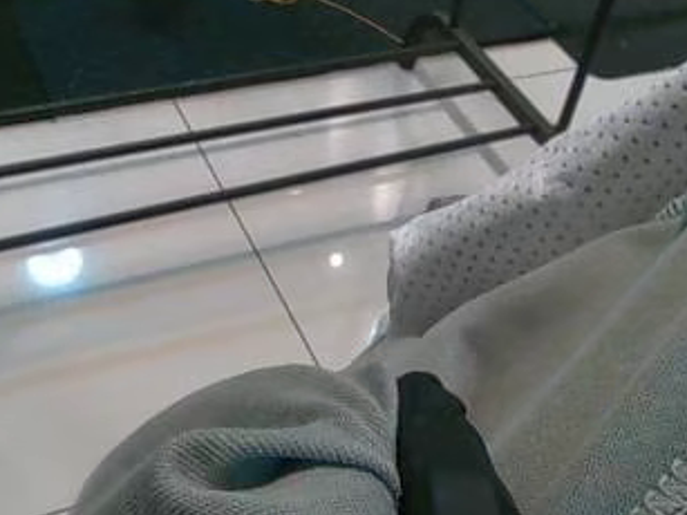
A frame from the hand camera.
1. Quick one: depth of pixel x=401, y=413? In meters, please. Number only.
0.094
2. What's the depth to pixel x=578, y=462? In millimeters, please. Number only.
95
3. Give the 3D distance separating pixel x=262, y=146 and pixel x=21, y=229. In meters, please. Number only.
0.359
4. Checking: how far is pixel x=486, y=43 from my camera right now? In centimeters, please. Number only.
156.9
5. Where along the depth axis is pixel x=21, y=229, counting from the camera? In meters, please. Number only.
1.109
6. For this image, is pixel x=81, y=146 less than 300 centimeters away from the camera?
Yes
